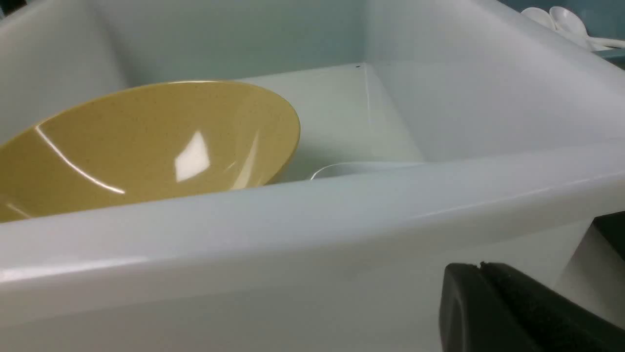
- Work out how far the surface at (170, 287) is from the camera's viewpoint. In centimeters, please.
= 14
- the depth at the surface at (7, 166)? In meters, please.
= 0.31
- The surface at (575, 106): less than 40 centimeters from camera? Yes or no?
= yes
